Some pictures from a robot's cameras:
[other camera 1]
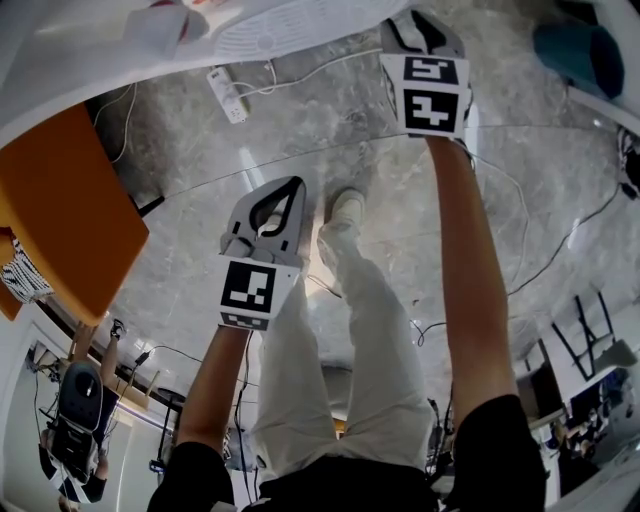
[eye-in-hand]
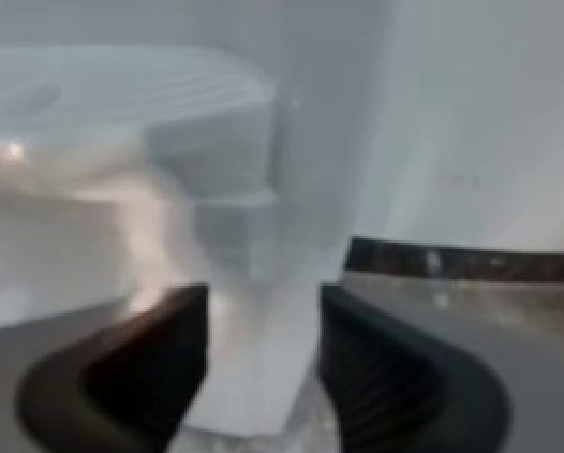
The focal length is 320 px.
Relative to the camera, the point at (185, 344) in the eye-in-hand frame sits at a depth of 3.2 inches.
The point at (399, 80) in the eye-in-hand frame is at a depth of 13.1 inches.
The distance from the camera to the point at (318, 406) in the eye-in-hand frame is 17.6 inches.
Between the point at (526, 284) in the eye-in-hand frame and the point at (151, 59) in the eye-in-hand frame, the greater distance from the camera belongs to the point at (526, 284) in the eye-in-hand frame.
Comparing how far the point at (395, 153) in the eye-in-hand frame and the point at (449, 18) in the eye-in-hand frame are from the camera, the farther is the point at (395, 153) in the eye-in-hand frame.
